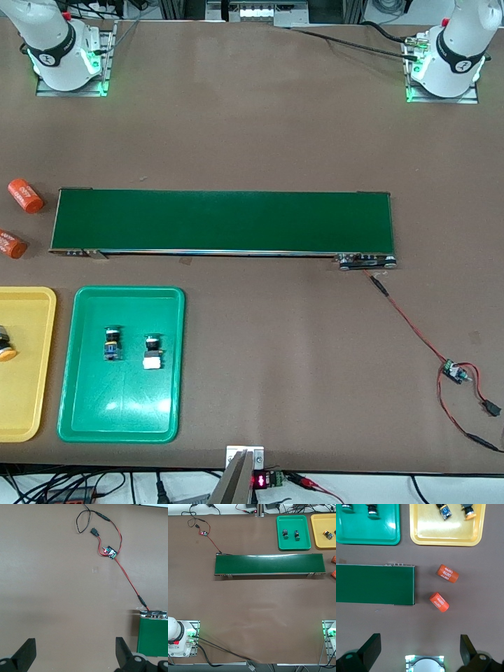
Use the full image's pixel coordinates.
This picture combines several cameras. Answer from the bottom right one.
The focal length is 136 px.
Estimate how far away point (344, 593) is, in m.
0.520
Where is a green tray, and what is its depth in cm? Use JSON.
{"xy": [367, 533], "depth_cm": 52.1}
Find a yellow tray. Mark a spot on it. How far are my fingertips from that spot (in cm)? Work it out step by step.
Where the fingertips would meet: pixel (421, 637), depth: about 16.4 cm
Yellow tray: pixel (447, 535), depth: about 52.3 cm
Ahead = object depth - fingertip depth = 52.3 - 16.4 = 35.9 cm
Right of the fingertips: about 7.7 cm
Down from the fingertips: about -26.8 cm
Total distance = sqrt(ahead^2 + right^2 + down^2) = sqrt(35.9^2 + 7.7^2 + (-26.8)^2) = 45.5 cm
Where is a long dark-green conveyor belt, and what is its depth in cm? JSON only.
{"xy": [364, 583], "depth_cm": 51.1}
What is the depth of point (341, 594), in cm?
52.2
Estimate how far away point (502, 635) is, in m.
0.661
